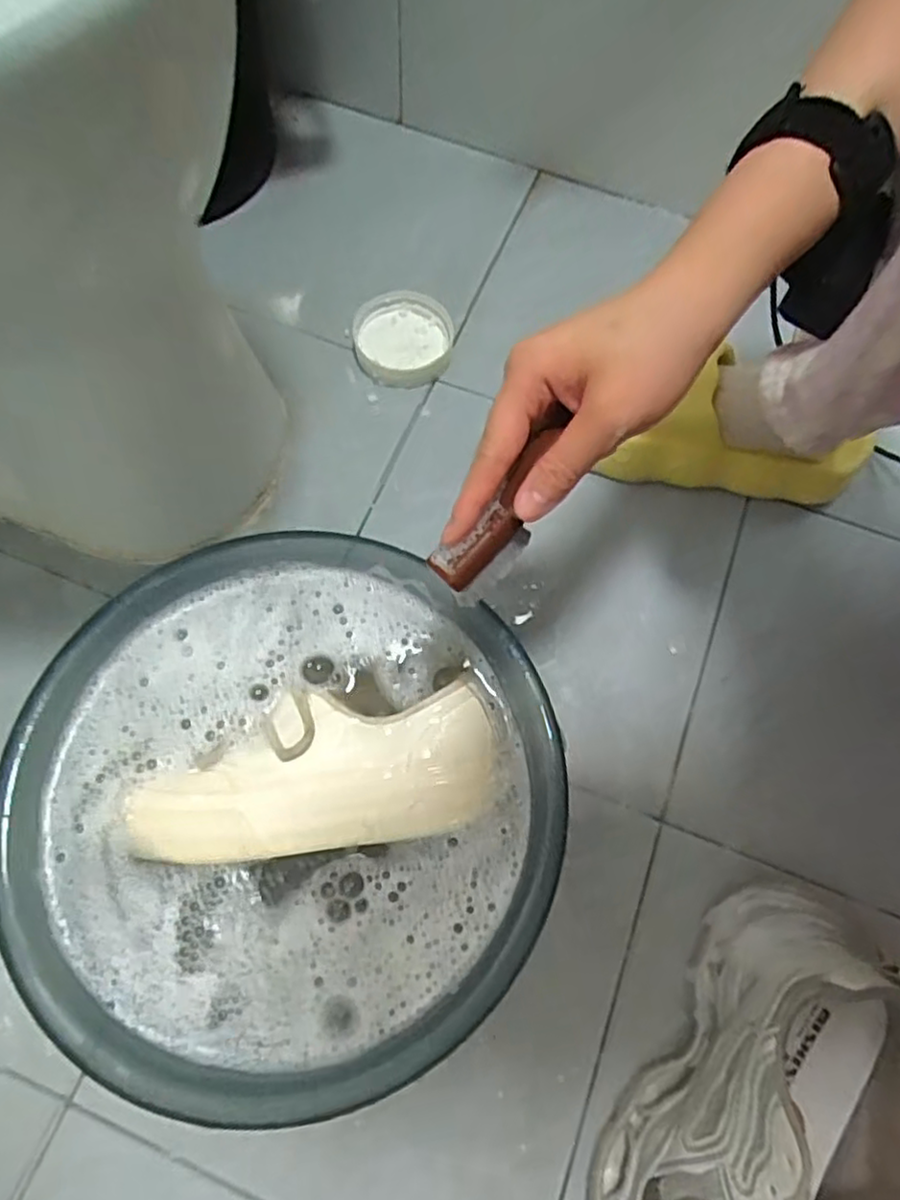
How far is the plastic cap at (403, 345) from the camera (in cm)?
64.3
